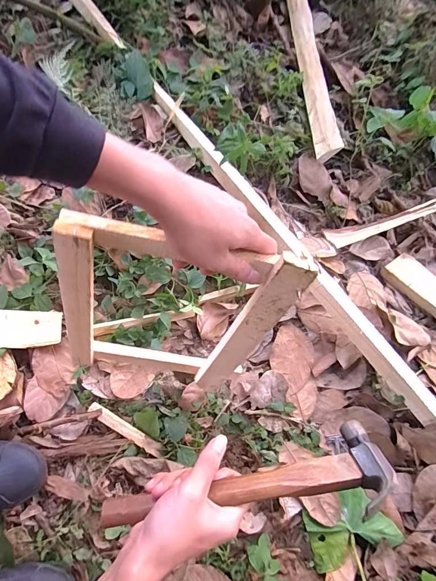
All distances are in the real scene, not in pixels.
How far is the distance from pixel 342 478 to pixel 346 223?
1.970 ft

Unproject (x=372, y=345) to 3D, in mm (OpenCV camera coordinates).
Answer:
(266, 100, 618)

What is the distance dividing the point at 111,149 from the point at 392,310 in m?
0.649

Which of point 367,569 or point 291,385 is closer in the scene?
point 367,569

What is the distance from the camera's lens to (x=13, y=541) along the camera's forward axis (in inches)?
17.14

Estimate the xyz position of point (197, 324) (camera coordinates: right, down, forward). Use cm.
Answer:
(-4.2, 7.0, 66.0)

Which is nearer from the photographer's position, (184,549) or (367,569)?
(184,549)

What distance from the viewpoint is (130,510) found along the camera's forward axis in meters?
0.307

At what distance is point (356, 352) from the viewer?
656 millimetres

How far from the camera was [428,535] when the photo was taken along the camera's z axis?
498 mm

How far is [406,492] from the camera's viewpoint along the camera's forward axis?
555mm

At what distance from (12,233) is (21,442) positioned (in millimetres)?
380

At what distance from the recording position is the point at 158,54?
0.816 meters

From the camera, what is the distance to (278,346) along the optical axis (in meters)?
0.655

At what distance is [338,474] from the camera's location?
1.064 ft

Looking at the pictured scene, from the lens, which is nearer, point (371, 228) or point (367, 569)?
point (367, 569)

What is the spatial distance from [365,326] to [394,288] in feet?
0.622

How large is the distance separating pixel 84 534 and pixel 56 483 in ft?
0.273

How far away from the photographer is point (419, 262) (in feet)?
2.565

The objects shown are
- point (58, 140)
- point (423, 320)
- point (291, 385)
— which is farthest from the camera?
point (423, 320)

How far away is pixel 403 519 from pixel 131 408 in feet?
1.543

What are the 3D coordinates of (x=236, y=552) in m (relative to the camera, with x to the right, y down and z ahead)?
(0.026, 0.392, 0.480)

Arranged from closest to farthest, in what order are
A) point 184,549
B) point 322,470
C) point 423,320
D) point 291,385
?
point 184,549
point 322,470
point 291,385
point 423,320
